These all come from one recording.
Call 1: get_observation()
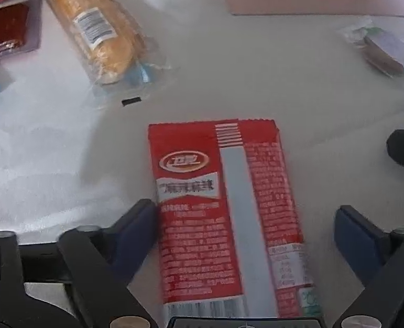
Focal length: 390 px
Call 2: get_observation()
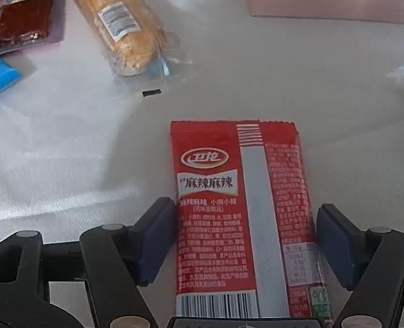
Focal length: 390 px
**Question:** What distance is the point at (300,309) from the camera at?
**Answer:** 139 millimetres

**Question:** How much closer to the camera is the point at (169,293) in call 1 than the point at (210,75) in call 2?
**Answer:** 82 millimetres

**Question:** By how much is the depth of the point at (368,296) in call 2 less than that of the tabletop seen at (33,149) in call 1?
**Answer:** 118 millimetres

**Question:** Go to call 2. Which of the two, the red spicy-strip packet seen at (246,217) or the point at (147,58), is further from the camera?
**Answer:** the point at (147,58)

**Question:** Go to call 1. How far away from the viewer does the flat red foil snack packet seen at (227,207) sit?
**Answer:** 163 millimetres

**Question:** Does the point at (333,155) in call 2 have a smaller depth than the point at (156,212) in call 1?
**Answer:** no

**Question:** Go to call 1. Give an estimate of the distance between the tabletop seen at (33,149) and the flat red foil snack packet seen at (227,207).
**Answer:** 102 millimetres

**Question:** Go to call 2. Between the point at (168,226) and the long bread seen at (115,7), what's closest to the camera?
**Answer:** the point at (168,226)

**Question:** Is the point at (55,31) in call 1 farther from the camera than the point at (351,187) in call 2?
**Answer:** yes

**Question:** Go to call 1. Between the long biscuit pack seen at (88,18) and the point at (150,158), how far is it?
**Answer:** 89 millimetres

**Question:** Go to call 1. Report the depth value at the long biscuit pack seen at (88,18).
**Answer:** 205 millimetres

